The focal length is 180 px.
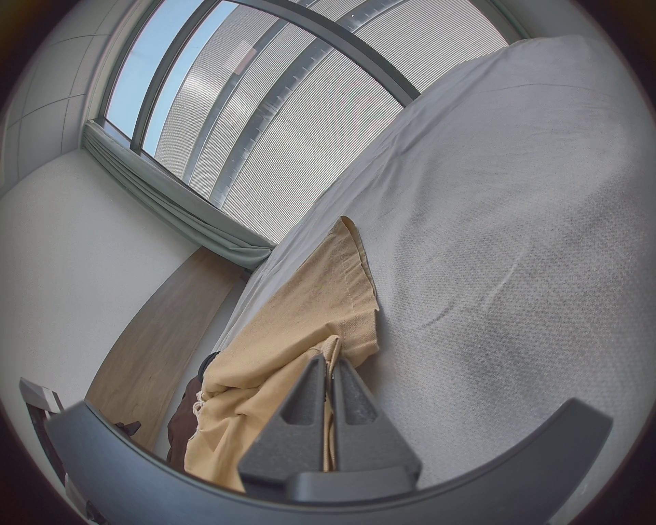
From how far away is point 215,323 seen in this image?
94.9 centimetres

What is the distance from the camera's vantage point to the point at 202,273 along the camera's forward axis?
1.08m

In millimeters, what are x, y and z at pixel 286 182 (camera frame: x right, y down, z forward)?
(-262, -520, 1065)

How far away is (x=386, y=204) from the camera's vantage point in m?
0.22

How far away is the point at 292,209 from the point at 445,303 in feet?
3.87

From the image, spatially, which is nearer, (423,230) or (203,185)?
(423,230)

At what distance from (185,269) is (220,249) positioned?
28.6 cm

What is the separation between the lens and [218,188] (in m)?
1.09

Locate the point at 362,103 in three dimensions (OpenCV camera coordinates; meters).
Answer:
(0.207, -0.922, 0.799)

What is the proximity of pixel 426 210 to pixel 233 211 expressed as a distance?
4.343 ft

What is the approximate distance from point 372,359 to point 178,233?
1610 mm

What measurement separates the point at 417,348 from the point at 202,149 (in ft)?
4.96

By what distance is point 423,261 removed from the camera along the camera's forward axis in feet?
0.38

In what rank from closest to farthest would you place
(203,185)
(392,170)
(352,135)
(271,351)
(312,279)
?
(271,351) → (312,279) → (392,170) → (352,135) → (203,185)

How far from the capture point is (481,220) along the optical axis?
0.298 ft

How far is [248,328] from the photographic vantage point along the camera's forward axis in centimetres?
20.9

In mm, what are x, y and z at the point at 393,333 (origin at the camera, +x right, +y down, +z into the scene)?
(41, 43, 101)

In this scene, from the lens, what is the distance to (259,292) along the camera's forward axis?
56.7 cm

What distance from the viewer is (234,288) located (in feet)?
3.90

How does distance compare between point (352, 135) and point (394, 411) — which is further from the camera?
point (352, 135)

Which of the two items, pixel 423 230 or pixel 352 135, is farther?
pixel 352 135

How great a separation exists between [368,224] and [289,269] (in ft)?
0.83

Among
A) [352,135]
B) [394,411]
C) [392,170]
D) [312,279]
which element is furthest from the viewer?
[352,135]
